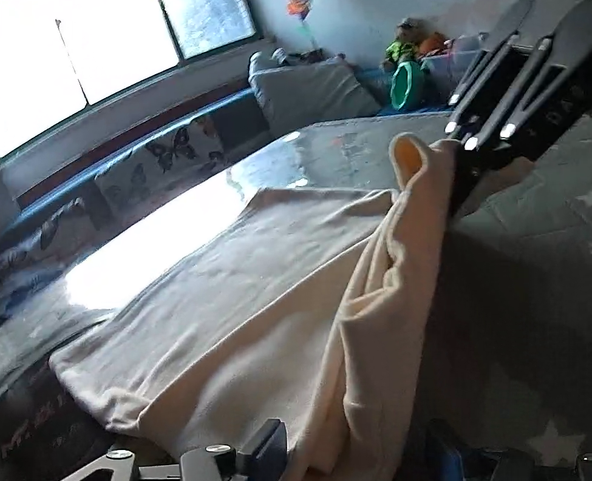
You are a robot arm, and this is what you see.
(1) Distance from camera to the surface at (296, 261): does it exceed 0.7 metres? Answer in JSON.
Solution: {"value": false}
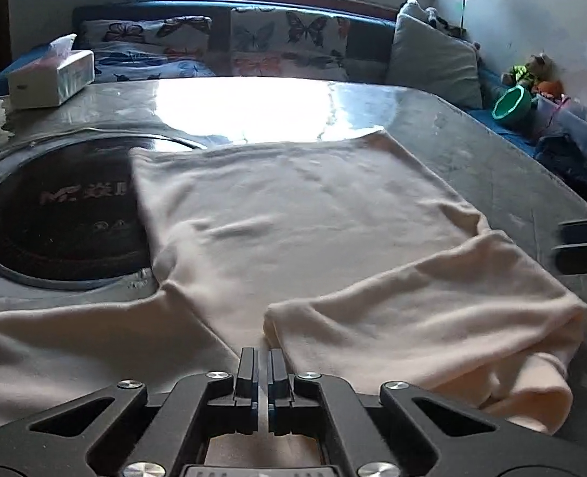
(2) Distance from camera to the quilt-patterned table at (481, 158): does it exceed 0.4 metres? Answer in JSON.
Solution: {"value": true}
